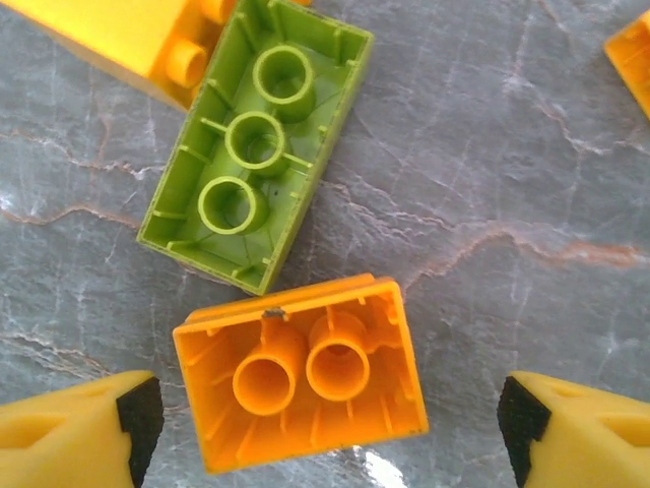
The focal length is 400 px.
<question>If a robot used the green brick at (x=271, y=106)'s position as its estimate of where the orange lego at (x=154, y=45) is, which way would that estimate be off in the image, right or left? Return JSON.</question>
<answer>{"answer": "right"}</answer>
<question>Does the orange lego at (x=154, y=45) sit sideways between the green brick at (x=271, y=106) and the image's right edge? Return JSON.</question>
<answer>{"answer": "no"}</answer>
